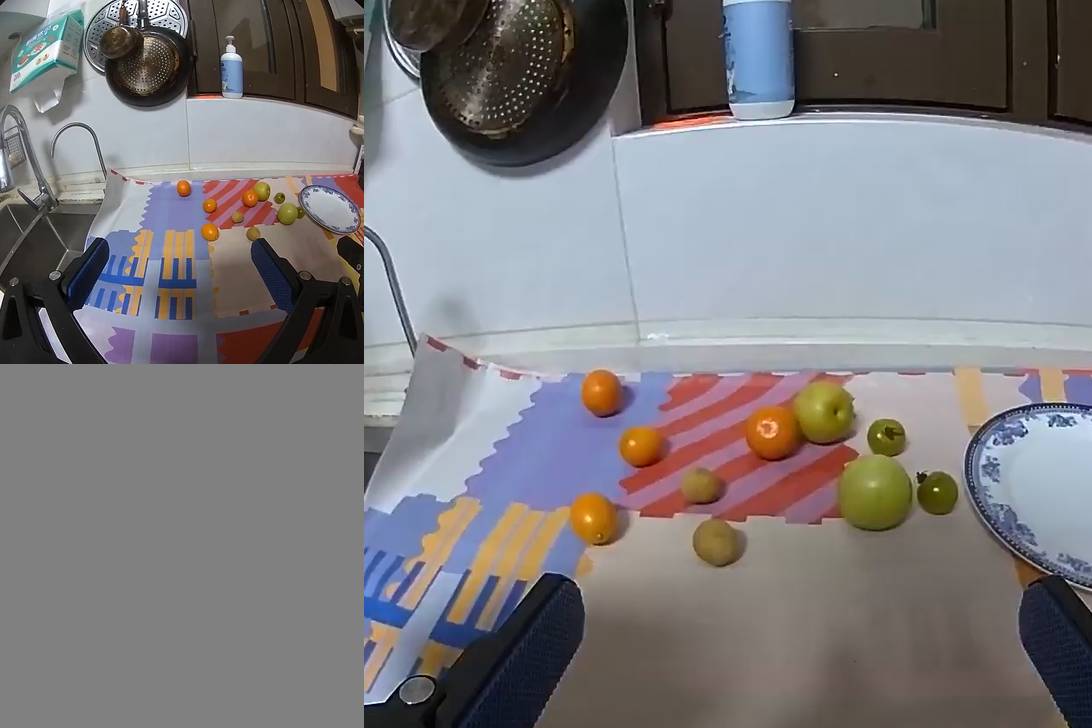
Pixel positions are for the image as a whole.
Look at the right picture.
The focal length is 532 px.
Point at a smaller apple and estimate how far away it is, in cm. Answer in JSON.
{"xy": [824, 413], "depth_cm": 40.3}
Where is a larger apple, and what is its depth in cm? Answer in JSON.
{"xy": [875, 492], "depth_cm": 32.7}
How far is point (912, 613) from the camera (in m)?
0.285
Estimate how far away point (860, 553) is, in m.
0.326
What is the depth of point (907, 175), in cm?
41.3
